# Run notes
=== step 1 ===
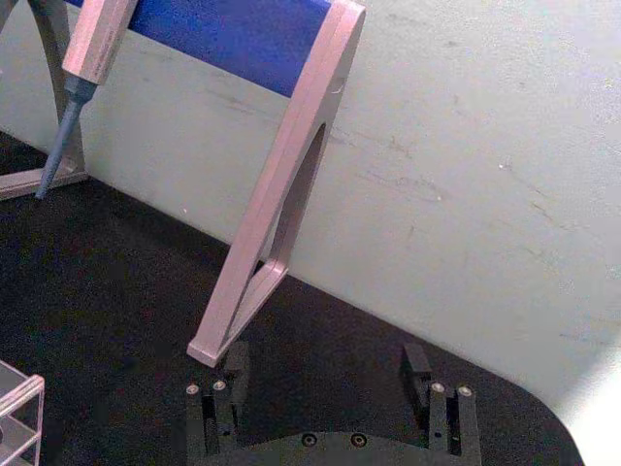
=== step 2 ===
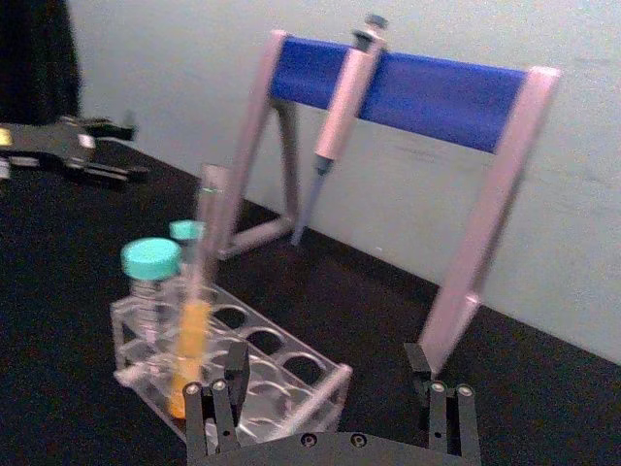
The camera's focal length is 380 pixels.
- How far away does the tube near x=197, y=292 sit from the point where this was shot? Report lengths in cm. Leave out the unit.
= 25.6
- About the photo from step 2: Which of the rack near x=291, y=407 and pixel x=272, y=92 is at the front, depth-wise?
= rack near x=291, y=407
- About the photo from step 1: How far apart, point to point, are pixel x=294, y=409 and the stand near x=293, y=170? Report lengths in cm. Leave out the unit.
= 18.0
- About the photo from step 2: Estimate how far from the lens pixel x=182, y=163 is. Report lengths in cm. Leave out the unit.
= 76.5
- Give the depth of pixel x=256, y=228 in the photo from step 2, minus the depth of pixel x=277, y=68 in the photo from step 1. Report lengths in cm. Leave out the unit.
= 29.5
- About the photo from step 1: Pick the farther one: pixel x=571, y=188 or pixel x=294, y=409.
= pixel x=571, y=188
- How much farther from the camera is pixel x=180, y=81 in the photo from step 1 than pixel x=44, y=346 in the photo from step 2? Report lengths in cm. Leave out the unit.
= 9.6
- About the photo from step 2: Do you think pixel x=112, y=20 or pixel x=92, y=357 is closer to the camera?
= pixel x=92, y=357
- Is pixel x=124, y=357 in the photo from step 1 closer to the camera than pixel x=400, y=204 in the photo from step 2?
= yes
